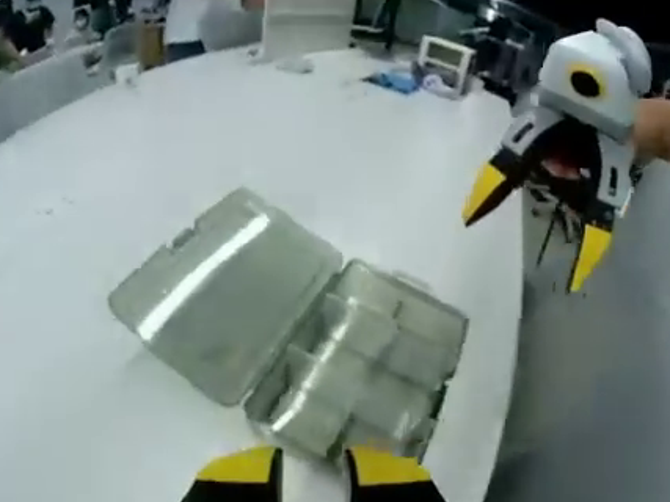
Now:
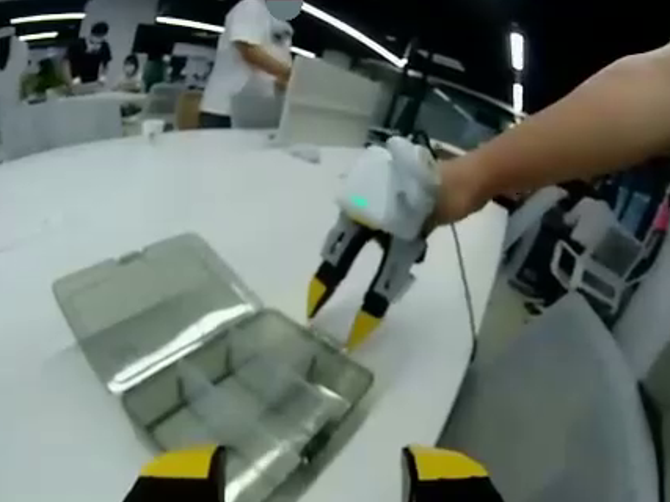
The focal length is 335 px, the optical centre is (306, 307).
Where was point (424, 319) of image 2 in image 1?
[475, 235]
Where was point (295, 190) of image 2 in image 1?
[303, 107]
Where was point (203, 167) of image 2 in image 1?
[196, 100]
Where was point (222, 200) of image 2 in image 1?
[233, 133]
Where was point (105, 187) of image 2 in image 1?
[99, 150]
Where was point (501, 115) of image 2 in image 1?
[477, 1]
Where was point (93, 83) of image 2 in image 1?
[41, 49]
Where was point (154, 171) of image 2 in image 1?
[145, 118]
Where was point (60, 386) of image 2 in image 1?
[147, 403]
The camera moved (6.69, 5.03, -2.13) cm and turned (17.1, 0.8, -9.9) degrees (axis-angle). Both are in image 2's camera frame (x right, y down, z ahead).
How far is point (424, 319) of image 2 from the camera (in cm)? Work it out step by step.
Match in image 1: (475, 235)
Lens distortion: too large to triangulate
Depth by eye: about 44.4 cm
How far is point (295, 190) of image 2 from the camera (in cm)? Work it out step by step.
Match in image 1: (303, 107)
Lens distortion: too large to triangulate
Depth by eye: about 75.3 cm
